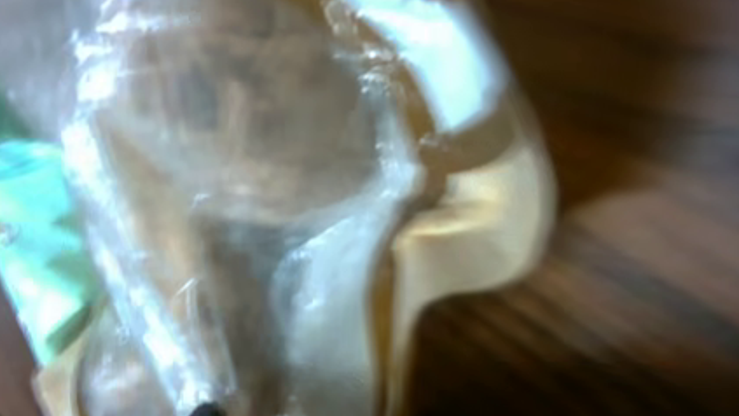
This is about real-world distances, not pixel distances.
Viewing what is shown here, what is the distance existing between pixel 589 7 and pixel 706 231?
0.091 feet

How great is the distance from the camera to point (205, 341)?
0.300ft

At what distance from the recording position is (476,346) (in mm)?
86

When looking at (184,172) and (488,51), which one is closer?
(488,51)

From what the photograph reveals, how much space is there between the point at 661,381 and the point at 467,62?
0.148 feet

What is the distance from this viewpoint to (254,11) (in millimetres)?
82

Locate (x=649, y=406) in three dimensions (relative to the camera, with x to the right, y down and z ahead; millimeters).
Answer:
(34, 24, 71)

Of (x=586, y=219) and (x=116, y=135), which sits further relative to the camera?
(x=116, y=135)

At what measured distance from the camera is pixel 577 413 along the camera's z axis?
3.04 inches

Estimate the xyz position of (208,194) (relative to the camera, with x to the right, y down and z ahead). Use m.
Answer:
(-0.026, -0.002, 0.091)

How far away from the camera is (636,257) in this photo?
68 millimetres

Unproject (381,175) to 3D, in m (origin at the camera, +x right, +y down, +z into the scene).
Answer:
(0.002, -0.004, 0.078)

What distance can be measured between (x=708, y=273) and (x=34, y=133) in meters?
0.134

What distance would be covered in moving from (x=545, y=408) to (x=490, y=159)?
0.119ft

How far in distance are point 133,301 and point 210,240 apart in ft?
0.075

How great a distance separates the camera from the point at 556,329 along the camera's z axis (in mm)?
77

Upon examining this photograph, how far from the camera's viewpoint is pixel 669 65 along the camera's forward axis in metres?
0.062

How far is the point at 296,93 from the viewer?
82mm

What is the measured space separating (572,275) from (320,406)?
0.041m

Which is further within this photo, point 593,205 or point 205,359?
point 205,359

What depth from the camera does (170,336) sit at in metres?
0.096
